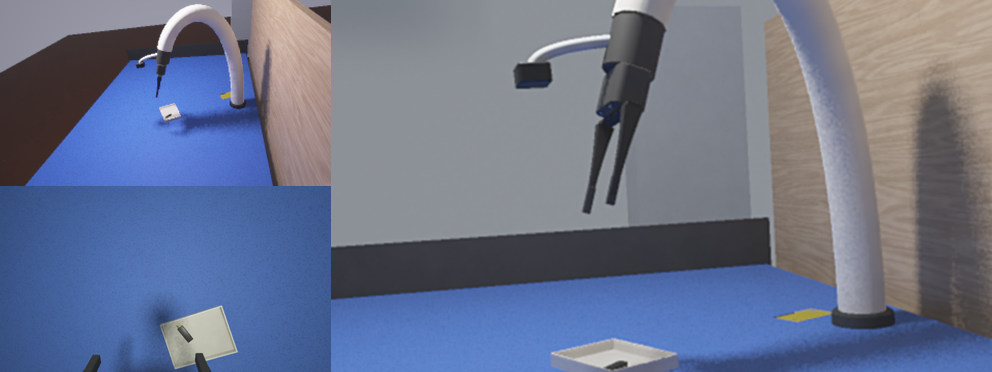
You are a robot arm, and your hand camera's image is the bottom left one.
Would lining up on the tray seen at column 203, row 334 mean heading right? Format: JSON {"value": true}
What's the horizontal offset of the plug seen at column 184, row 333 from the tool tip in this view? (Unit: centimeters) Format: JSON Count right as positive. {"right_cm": 6.7}
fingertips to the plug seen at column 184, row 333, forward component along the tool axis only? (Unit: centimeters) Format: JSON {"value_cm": 16.6}
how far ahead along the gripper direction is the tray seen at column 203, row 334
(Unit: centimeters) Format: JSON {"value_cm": 16.6}
